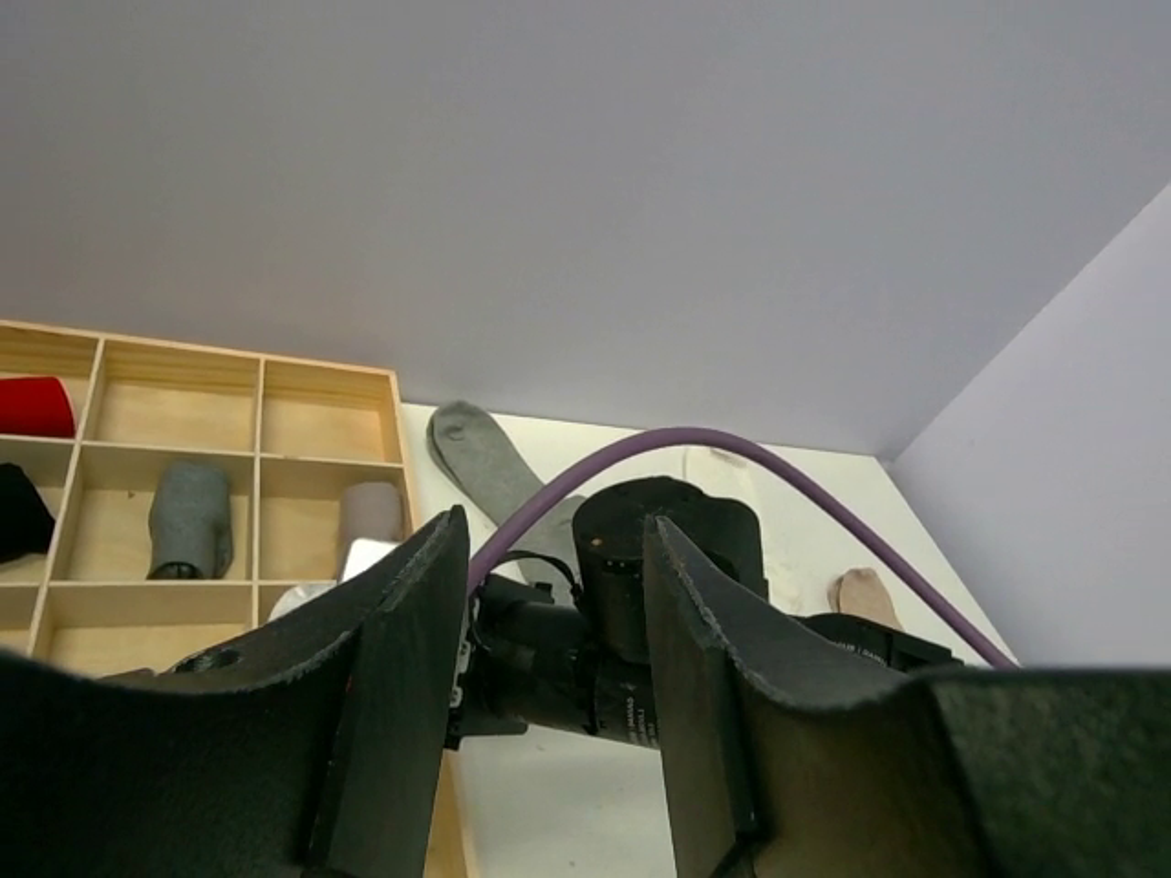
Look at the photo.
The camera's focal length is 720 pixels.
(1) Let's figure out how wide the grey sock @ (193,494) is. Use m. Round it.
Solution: 0.05 meters
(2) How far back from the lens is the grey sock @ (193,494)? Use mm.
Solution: 475 millimeters
